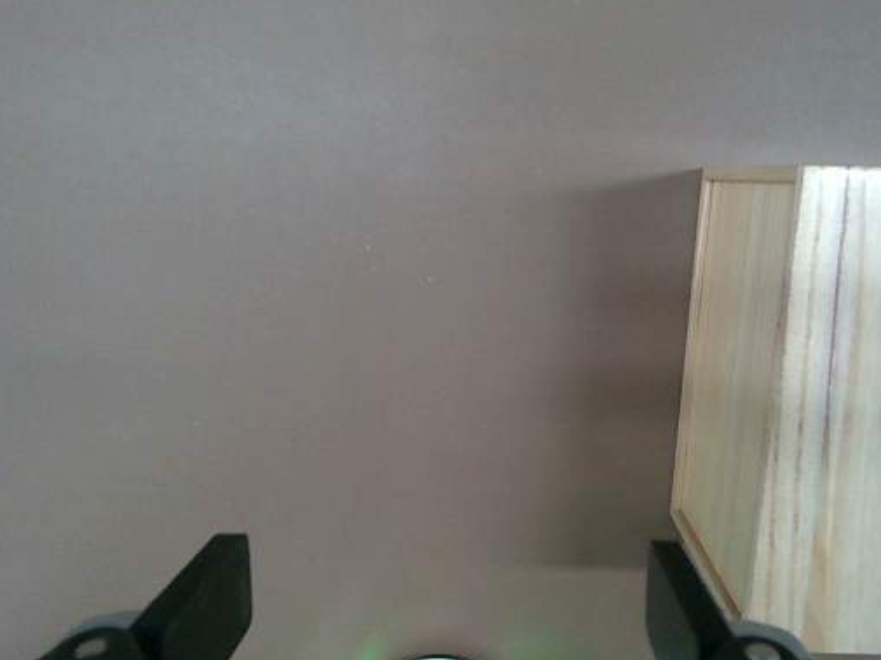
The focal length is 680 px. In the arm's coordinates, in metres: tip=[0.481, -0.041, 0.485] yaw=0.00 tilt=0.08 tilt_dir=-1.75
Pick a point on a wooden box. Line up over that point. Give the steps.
Wooden box: pixel (860, 472)
Spot straight below the gripper: (489, 301)
Error right in the picture ~ 0.255 m
Error up in the picture ~ -0.092 m
Picture right, in the arm's axes = (cos(yaw), sin(yaw)) = (cos(0.00), sin(0.00)) = (1.000, 0.000)
Picture up, in the arm's axes = (-sin(yaw), cos(yaw)) = (0.000, 1.000)
Move = error right * picture right + error up * picture up = 0.255 * (1.000, 0.000) + (-0.092) * (0.000, 1.000) = (0.255, -0.092) m
New position = tip + move = (0.481, -0.041) + (0.255, -0.092) = (0.736, -0.133) m
Length of the move = sqrt(0.255**2 + (-0.092)**2) = 0.271 m
Lined up to begin with (within 0.02 m)? 0.271 >= 0.02, so no
